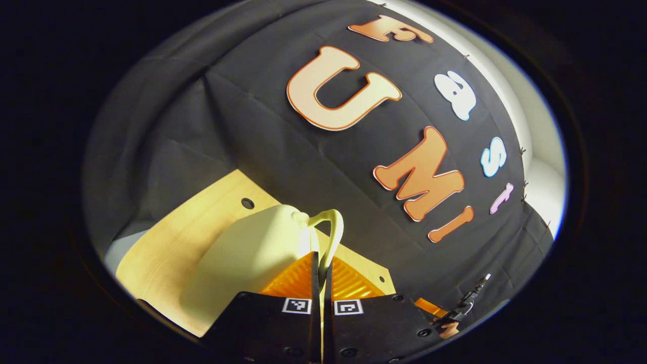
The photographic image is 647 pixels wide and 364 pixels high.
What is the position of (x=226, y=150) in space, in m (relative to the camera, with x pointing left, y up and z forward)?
(0.429, 0.175, 0.605)

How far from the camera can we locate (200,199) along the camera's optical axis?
441mm

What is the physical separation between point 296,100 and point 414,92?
0.40 metres

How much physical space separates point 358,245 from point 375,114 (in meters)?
0.73

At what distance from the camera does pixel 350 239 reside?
0.79 meters

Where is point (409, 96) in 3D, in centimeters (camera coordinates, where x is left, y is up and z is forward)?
(-28.7, 33.7, 40.8)

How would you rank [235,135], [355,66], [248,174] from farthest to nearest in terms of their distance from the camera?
[248,174]
[235,135]
[355,66]

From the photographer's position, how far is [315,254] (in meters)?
0.13

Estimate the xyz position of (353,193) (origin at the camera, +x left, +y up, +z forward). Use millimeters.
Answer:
(-119, -36, 634)

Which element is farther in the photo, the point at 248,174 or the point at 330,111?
the point at 248,174

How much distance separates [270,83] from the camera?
16.78 inches

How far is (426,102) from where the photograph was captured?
40.9cm

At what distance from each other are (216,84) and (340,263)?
740 millimetres

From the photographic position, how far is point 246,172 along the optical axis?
66.9 cm

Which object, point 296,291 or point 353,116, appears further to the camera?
point 353,116

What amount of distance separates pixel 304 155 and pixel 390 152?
308mm

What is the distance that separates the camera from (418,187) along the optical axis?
586 millimetres

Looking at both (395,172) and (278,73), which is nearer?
(278,73)

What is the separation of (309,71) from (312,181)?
45.9 centimetres

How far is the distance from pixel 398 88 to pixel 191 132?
2.760ft

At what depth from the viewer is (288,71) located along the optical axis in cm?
40.2

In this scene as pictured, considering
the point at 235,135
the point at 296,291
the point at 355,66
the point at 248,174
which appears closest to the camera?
the point at 296,291

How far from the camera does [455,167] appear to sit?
517 mm
